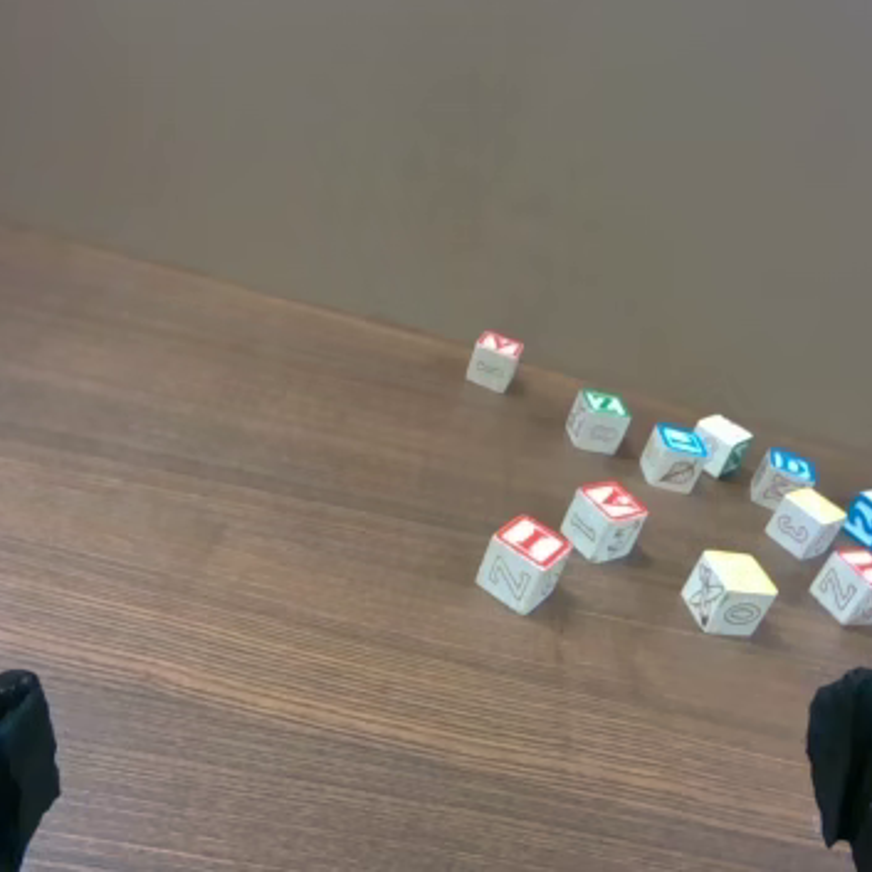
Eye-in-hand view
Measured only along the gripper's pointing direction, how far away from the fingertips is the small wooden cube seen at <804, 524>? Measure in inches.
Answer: 13.4 inches
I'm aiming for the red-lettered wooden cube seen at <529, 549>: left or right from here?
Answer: right
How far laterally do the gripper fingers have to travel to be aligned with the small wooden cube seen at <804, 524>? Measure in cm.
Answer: 21.6 centimeters right
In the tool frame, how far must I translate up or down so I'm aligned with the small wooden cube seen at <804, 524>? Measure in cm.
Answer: 19.3 centimeters down
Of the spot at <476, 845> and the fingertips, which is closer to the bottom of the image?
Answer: the spot at <476, 845>
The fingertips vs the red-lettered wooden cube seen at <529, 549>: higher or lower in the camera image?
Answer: lower
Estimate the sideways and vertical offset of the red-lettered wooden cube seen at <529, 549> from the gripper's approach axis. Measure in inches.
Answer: 1.5 inches right / 5.6 inches down
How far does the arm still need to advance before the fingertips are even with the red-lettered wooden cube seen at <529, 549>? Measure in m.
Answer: 0.240 meters
